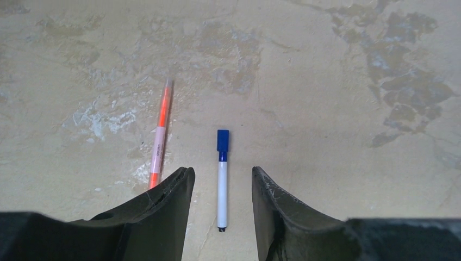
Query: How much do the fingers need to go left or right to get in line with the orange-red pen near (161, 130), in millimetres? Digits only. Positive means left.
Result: 71
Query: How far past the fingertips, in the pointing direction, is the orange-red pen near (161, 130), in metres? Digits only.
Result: 0.089
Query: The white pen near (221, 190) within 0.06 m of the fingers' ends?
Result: No
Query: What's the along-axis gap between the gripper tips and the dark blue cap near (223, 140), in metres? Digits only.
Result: 0.076
